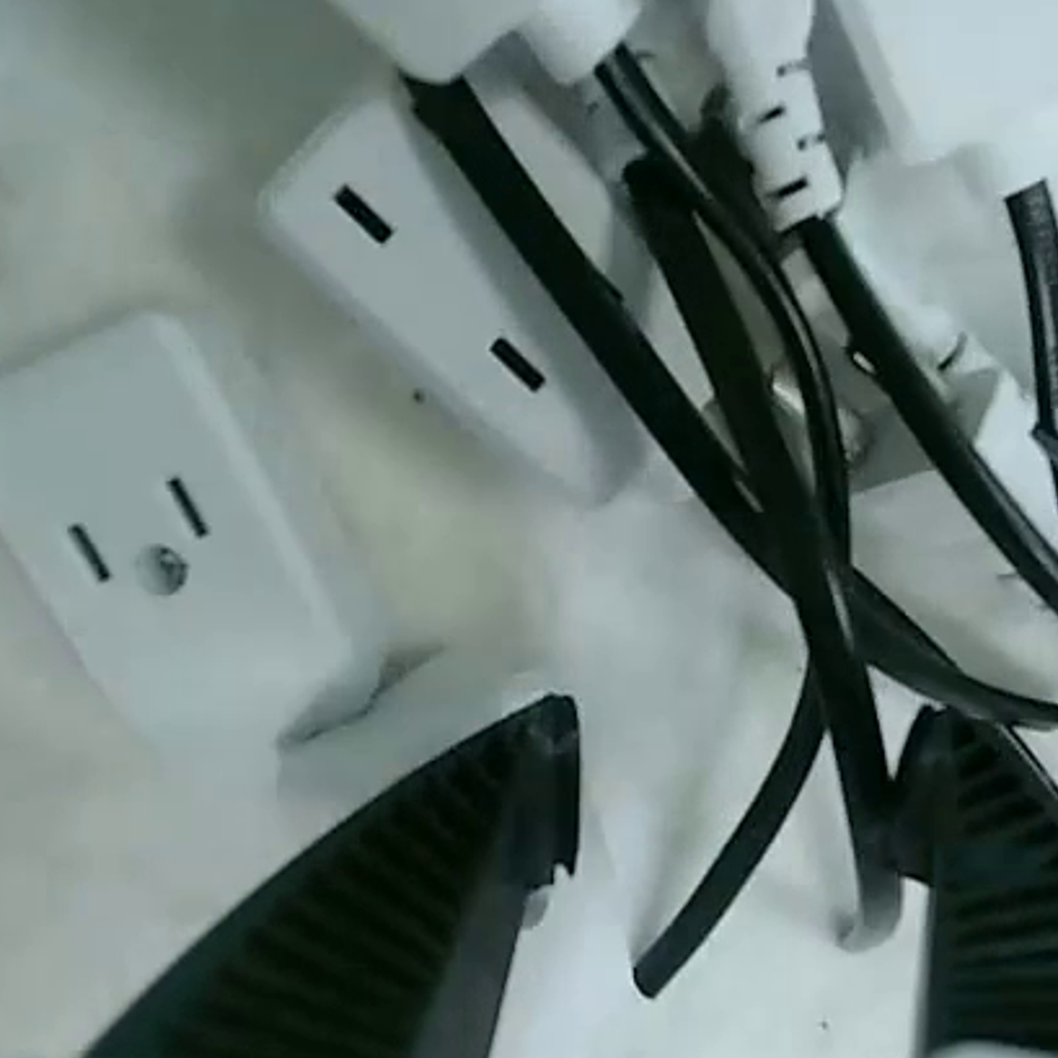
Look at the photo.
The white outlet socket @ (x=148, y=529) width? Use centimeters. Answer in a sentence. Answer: It's about 3.2 centimeters across.
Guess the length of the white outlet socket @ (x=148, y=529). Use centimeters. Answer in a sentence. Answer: It's about 5.0 centimeters long.
